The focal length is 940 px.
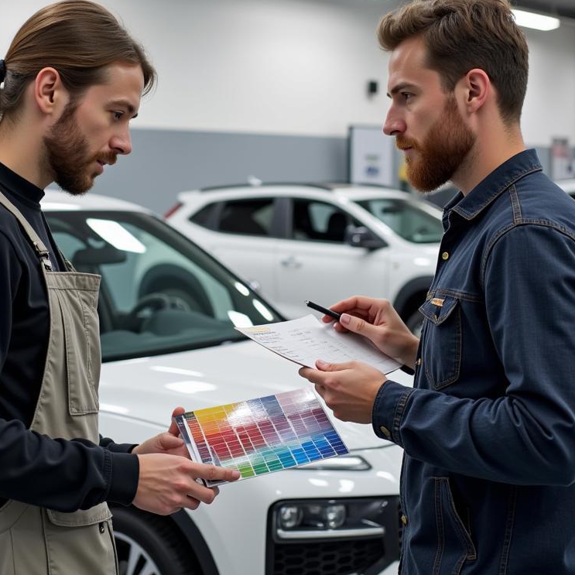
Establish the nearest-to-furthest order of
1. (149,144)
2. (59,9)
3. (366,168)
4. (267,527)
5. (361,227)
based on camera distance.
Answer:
(59,9), (267,527), (361,227), (149,144), (366,168)

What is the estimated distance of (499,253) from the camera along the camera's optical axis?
1.49 m

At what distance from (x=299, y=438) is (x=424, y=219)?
6297 mm

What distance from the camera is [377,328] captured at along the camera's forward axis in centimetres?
197

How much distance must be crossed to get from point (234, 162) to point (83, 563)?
11.6 m

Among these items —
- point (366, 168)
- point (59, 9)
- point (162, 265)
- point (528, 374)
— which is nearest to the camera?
point (528, 374)

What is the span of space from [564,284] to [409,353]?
599mm

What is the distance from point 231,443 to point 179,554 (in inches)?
41.6

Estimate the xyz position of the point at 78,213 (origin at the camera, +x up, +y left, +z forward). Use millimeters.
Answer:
(296, 833, 3713)

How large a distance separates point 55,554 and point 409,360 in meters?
0.82

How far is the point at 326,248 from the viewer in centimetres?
777

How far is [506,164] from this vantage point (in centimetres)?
164

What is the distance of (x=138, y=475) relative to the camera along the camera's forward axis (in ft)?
5.12

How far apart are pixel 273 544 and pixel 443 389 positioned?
1.23 metres

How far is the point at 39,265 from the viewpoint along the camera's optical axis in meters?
1.57

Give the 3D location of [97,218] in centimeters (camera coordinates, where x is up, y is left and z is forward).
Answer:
(28, 77, 376)

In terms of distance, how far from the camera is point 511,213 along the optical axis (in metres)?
1.53

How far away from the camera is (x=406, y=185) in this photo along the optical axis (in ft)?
51.7

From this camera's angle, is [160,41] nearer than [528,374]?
No

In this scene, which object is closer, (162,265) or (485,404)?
(485,404)

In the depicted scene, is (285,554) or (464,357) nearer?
(464,357)

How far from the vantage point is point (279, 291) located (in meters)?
7.97

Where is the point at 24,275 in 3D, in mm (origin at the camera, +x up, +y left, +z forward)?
(19, 432, 1526)
